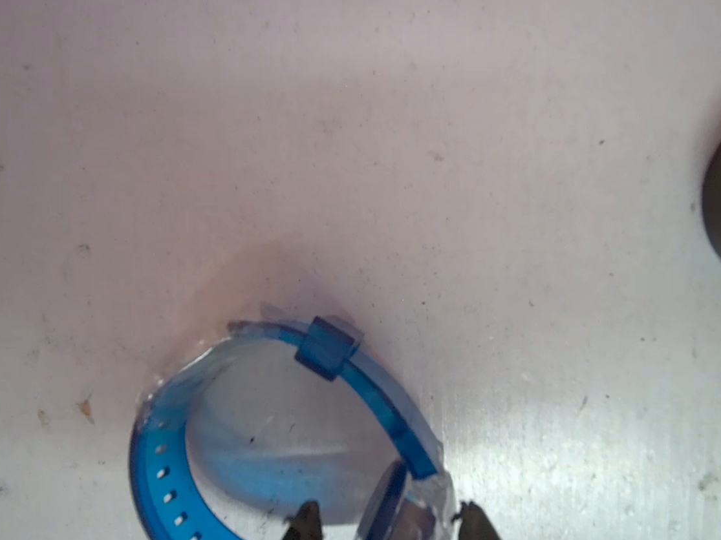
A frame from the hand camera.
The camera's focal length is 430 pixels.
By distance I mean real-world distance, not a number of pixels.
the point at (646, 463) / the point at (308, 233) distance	4.6 in
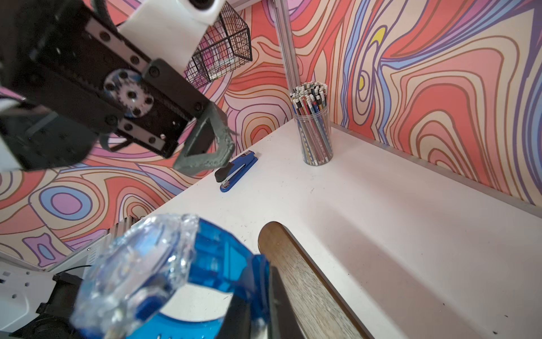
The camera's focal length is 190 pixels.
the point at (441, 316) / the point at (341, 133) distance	17.1 in
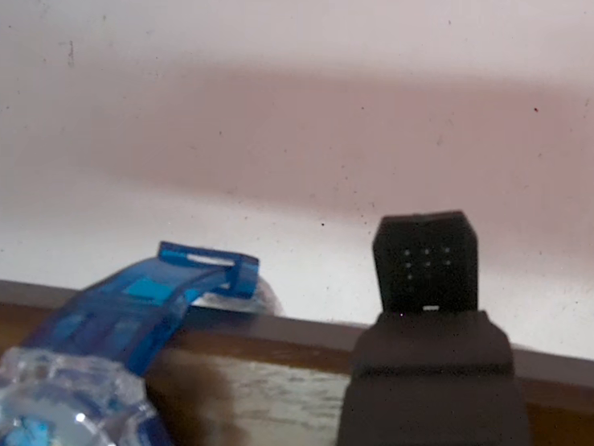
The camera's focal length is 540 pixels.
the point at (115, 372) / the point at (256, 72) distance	9.4 in
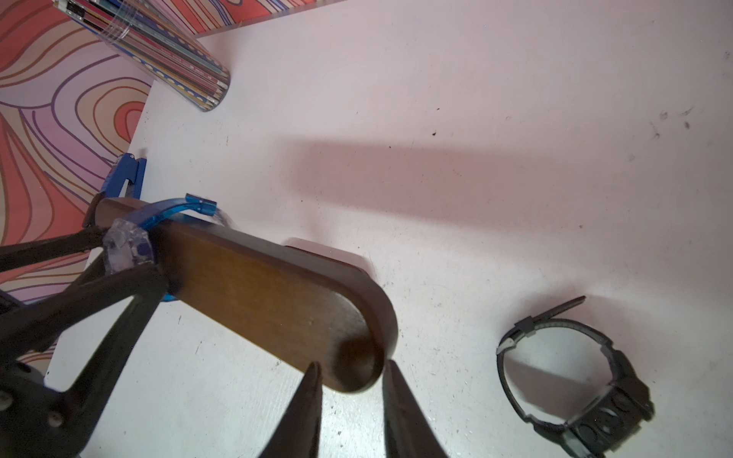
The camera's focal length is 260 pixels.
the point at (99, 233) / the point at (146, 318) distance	2.9 in
